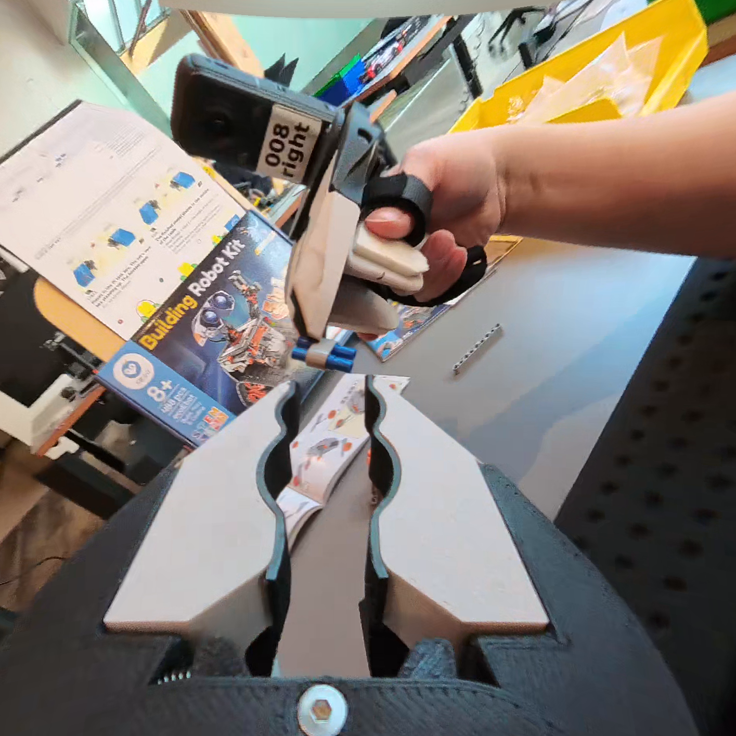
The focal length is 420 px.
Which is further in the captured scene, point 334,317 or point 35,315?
point 35,315

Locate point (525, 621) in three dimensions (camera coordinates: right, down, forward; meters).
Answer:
(0.023, 0.039, 0.061)

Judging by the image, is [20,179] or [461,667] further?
[20,179]

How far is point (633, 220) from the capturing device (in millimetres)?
290

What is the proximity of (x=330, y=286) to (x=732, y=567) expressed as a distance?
242 mm

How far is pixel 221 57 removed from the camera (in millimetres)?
3033

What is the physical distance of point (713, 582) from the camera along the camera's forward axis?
21.4cm

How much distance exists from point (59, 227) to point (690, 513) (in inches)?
29.33

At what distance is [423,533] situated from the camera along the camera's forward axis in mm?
75

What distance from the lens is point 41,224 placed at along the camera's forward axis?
0.567 metres

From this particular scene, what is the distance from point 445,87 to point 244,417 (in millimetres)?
5964

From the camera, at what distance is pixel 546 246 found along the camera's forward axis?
1.796 ft

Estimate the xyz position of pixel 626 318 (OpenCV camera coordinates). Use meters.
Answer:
(0.221, -0.037, 0.396)

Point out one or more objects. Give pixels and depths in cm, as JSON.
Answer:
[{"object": "black perforated mat", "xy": [700, 434], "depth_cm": 27.1}, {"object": "grey beam", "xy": [477, 348], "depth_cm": 47.3}, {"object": "open booklet", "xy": [322, 450], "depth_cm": 49.5}, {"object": "kit box", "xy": [208, 321], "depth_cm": 55.4}, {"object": "connector", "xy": [322, 354], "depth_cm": 15.9}]

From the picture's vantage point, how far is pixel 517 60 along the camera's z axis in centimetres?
123.8

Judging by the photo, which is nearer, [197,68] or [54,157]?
[197,68]

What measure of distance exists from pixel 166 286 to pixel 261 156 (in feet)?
1.409

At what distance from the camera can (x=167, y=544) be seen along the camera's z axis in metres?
0.070
